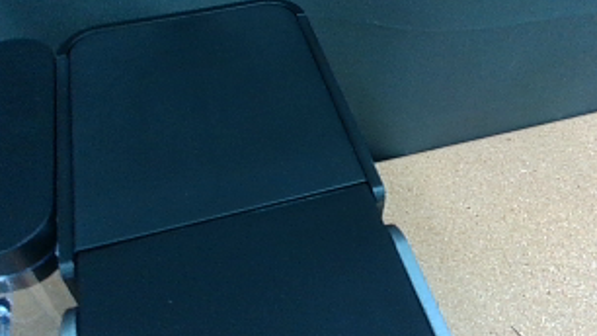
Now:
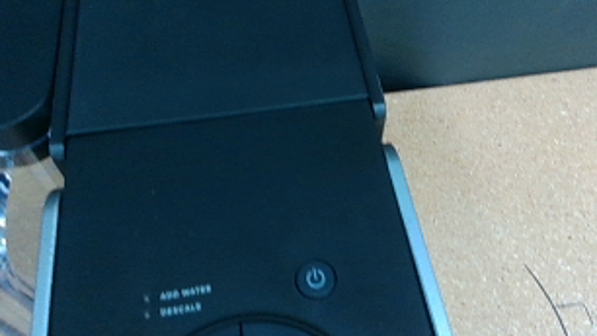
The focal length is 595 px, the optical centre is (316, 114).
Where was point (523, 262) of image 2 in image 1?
[509, 324]
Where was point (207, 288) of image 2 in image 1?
out of view
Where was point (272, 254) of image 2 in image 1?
out of view
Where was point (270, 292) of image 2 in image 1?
out of view
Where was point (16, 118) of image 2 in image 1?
[20, 240]
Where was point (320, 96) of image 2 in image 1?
[322, 185]
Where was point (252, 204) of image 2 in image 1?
[272, 301]
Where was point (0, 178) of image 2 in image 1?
[3, 303]
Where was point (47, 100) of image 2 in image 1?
[50, 218]
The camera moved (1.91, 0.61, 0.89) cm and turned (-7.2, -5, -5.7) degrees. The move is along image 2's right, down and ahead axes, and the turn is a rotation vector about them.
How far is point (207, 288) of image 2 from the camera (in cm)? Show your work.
Match in image 1: out of view, so can't triangulate
Estimated depth ≈ 17.9 cm
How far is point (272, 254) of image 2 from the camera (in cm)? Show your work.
Match in image 1: out of view, so can't triangulate
Estimated depth ≈ 18.5 cm
